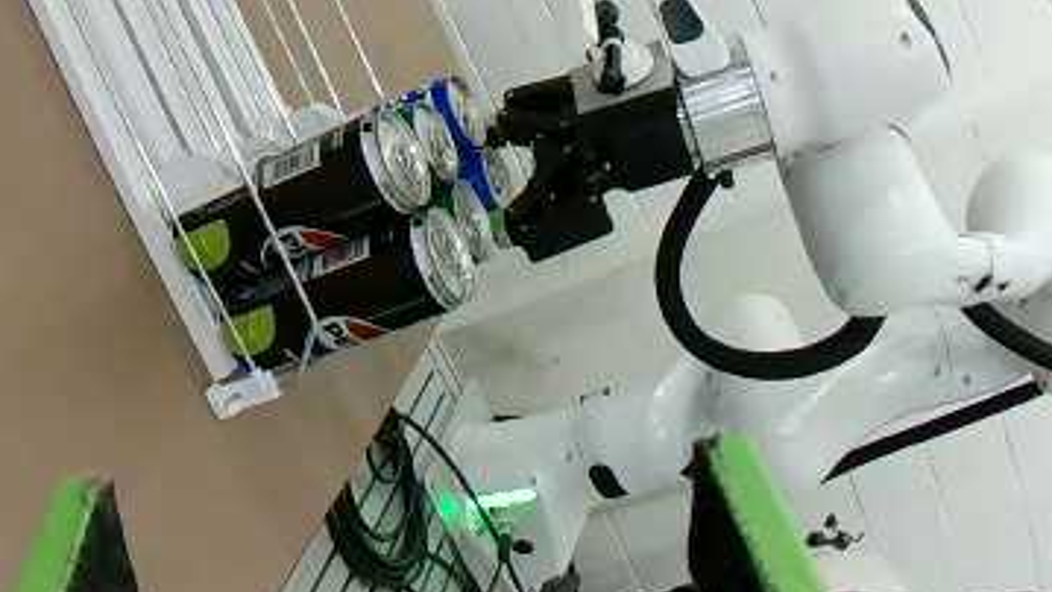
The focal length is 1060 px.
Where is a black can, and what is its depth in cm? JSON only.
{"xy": [335, 189], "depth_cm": 52.6}
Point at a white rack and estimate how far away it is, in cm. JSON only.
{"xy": [159, 57], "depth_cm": 62.4}
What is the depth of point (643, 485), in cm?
105.5
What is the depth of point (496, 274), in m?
2.326
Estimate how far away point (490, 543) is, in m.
1.085
